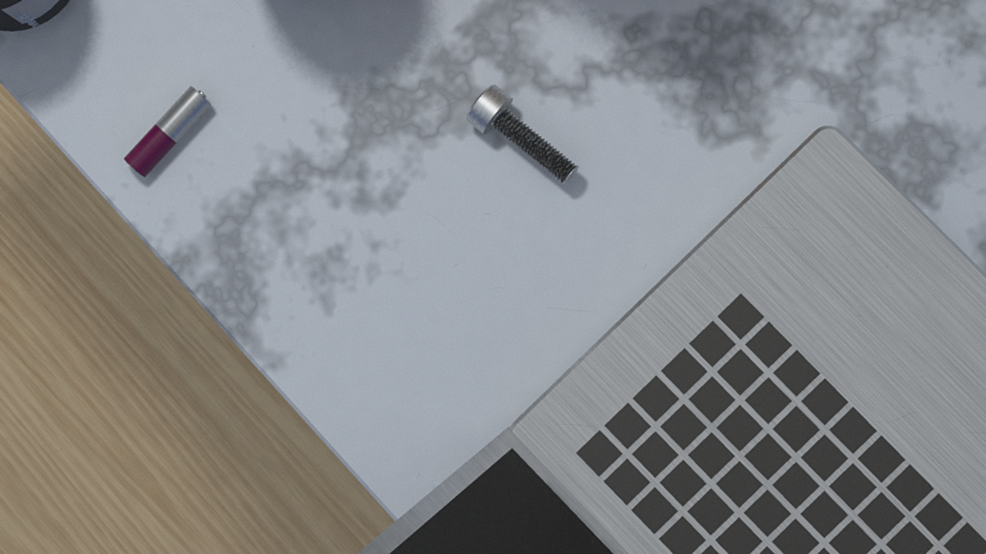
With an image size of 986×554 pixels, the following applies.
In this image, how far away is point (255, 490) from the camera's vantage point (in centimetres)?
164.6

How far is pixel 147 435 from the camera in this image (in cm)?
165.7

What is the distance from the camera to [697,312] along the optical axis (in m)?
0.90

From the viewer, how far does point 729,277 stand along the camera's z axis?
901 mm

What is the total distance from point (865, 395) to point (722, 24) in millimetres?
196

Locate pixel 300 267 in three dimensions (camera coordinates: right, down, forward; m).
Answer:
(-0.096, -0.005, 0.930)

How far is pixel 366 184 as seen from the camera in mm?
931

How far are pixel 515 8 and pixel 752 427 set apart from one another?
0.24 meters

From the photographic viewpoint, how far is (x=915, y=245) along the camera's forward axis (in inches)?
35.27

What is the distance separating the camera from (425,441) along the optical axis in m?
0.92

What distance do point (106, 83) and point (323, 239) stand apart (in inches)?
5.44

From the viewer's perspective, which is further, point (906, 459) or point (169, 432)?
point (169, 432)

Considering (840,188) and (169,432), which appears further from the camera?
(169,432)

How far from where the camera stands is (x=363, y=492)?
163.9 cm

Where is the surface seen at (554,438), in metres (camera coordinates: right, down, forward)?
(0.030, 0.078, 0.901)

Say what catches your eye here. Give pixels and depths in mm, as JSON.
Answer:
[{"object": "bolt", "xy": [518, 131], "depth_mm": 912}]

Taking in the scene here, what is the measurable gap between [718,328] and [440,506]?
16.6 cm
